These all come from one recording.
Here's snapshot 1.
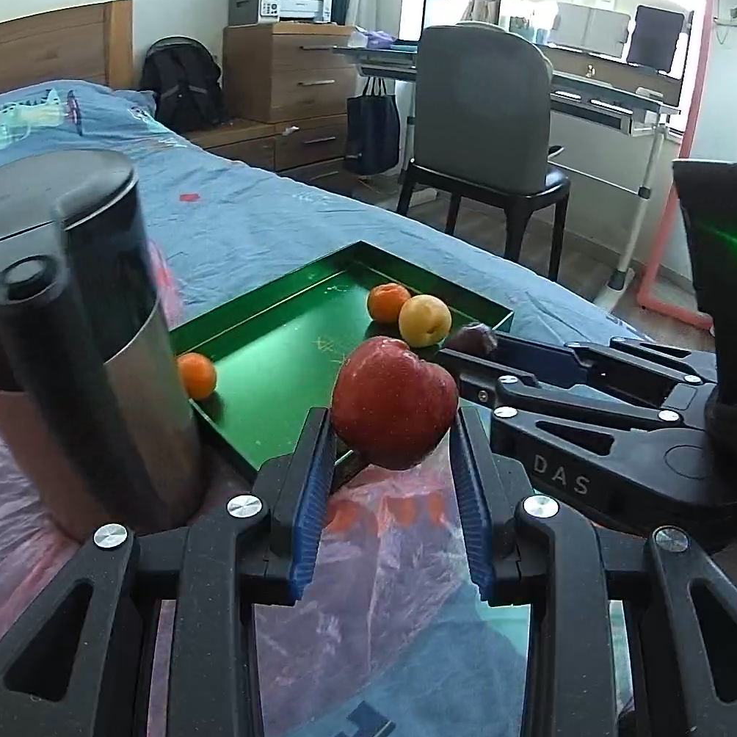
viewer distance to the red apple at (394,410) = 0.101 metres
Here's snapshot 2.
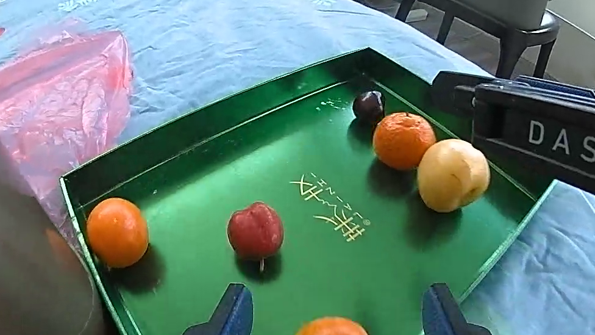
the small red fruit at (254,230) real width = 0.032 metres
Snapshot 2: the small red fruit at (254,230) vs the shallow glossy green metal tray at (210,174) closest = the small red fruit
